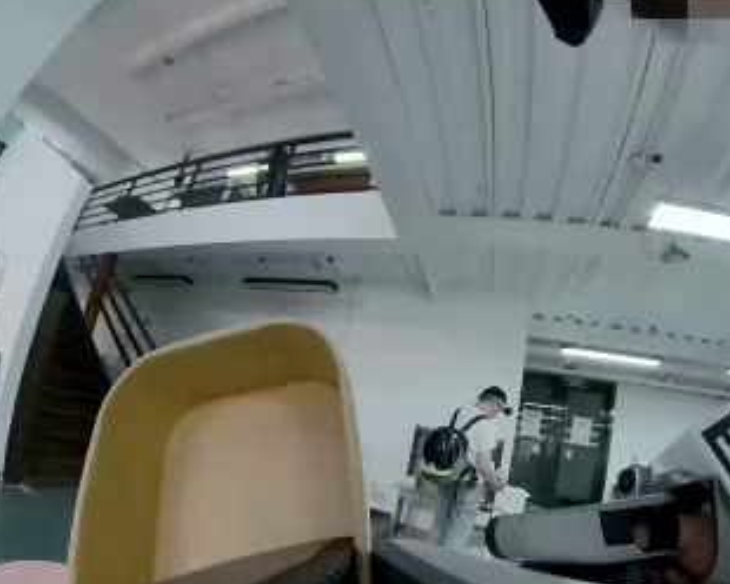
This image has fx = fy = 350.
Question: What distance is pixel (556, 349) from the camera at in m? Return JSON.
Answer: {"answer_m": 4.29}

Question: What distance is pixel (571, 415) from the camera at in m? Return JSON.
Answer: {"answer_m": 5.04}

Question: What distance is pixel (514, 290) from the camera at in m? Return JSON.
Answer: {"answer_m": 3.63}

Question: What distance is pixel (516, 290) from the camera at in m? Return JSON.
Answer: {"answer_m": 3.62}

Question: What distance is pixel (375, 257) from the camera at in m? Return JSON.
Answer: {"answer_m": 3.69}

Question: What distance is pixel (401, 441) from the camera at in m? Return JSON.
Answer: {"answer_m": 3.33}

Question: How far off is pixel (483, 323) from pixel (401, 441) in m? Return JSON.
Answer: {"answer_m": 1.50}

